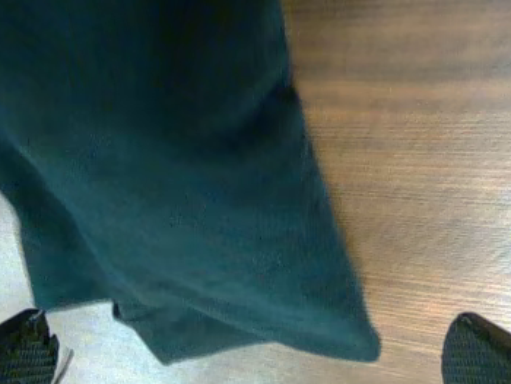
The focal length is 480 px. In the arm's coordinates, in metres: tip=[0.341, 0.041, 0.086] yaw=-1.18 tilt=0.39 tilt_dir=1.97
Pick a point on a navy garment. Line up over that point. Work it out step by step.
Navy garment: pixel (92, 10)
Going straight down, the gripper lands at: (348, 159)
Offset right in the image ≈ -0.061 m
Offset up in the image ≈ 0.056 m
Image right, in the arm's axes = (cos(yaw), sin(yaw)) = (cos(-1.18), sin(-1.18)) = (0.381, -0.925)
Image up, in the arm's axes = (-sin(yaw), cos(yaw)) = (0.925, 0.381)
Move = offset right × image right + offset up × image up = -0.061 × (0.381, -0.925) + 0.056 × (0.925, 0.381) = (0.029, 0.078) m
Target = tip + move = (0.341, 0.041) + (0.029, 0.078) = (0.370, 0.119) m
Distance to move = √(0.029² + 0.078²) = 0.083 m
Lined up before the move (within 0.02 m)? 0.083 ≥ 0.02, so no
